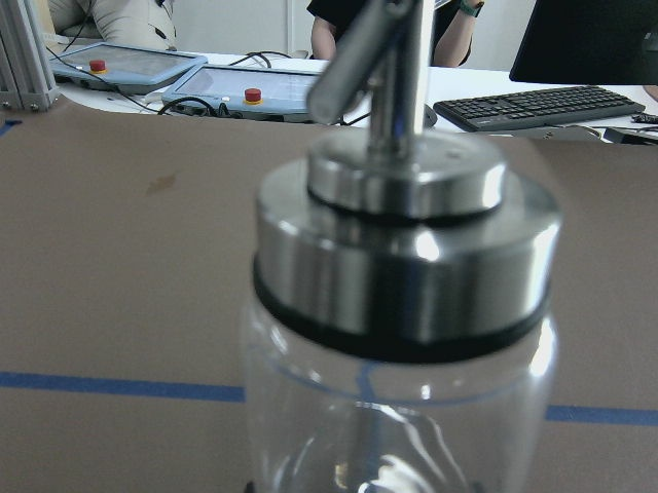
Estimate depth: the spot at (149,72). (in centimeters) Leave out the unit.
95.2
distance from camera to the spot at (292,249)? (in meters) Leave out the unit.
0.303
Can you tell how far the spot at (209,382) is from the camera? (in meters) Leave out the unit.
0.272
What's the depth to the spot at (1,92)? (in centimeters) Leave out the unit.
54.8
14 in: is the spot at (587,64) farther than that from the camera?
yes
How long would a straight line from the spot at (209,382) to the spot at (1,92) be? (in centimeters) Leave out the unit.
48.8
